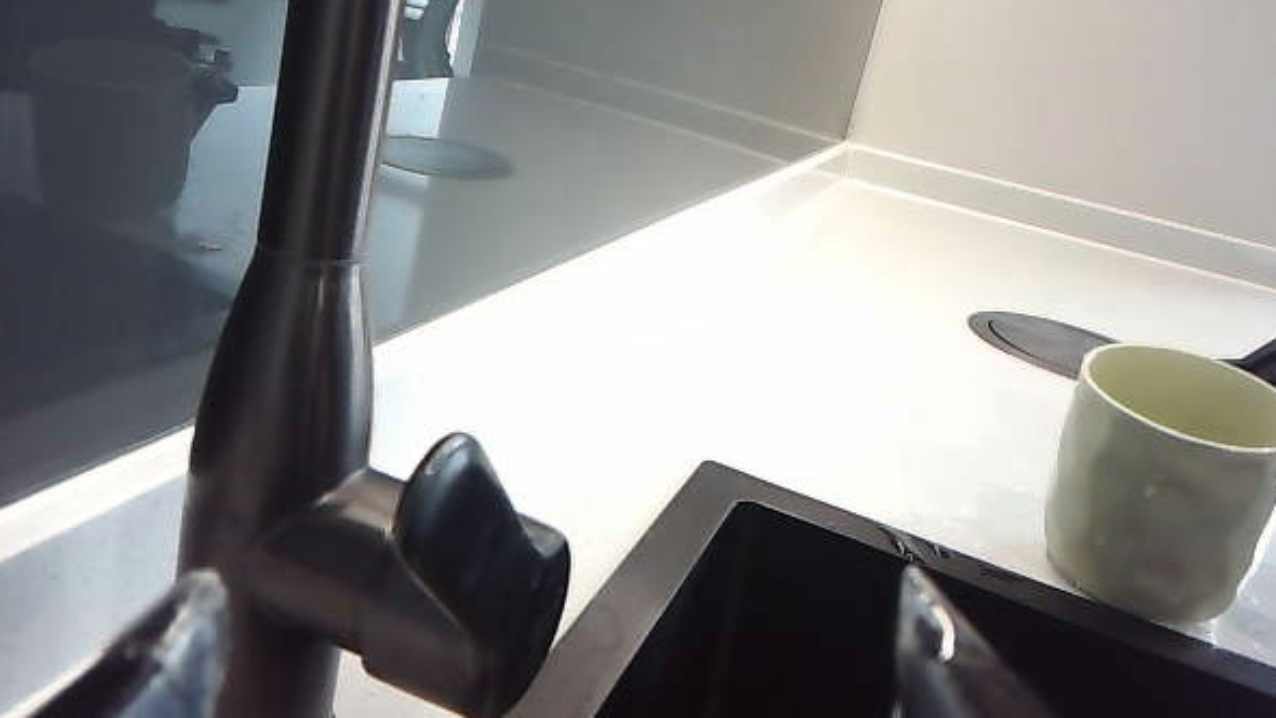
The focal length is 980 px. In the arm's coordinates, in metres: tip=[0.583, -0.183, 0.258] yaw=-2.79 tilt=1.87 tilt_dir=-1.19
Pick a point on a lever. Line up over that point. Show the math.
Lever: at (461, 574)
Spot straight below the gripper: below the picture
Offset right in the picture ≈ -0.018 m
Offset up in the picture ≈ 0.072 m
Picture right, in the arm's axes = (cos(yaw), sin(yaw)) = (cos(-2.79), sin(-2.79)) = (-0.939, -0.344)
Picture up, in the arm's axes = (-sin(yaw), cos(yaw)) = (0.344, -0.939)
Move = offset right × picture right + offset up × picture up = -0.018 × (-0.939, -0.344) + 0.072 × (0.344, -0.939) = (0.042, -0.061) m
New position = tip + move = (0.583, -0.183) + (0.042, -0.061) = (0.625, -0.244) m
Length of the move = √(0.042² + (-0.061)²) = 0.074 m
Lined up before moving (within 0.02 m)? 0.074 ≥ 0.02, so no
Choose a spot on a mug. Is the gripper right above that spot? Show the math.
Mug: at (1171, 483)
Spot straight below the gripper: below the picture
Offset right in the picture ≈ 0.242 m
Offset up in the picture ≈ 0.296 m
Picture right, in the arm's axes = (cos(yaw), sin(yaw)) = (cos(-2.79), sin(-2.79)) = (-0.939, -0.344)
Picture up, in the arm's axes = (-sin(yaw), cos(yaw)) = (0.344, -0.939)
Move = offset right × picture right + offset up × picture up = 0.242 × (-0.939, -0.344) + 0.296 × (0.344, -0.939) = (-0.125, -0.361) m
New position = tip + move = (0.583, -0.183) + (-0.125, -0.361) = (0.458, -0.544) m
Length of the move = √((-0.125)² + (-0.361)²) = 0.382 m
Lined up (within 0.02 m)? 0.382 ≥ 0.02, so no
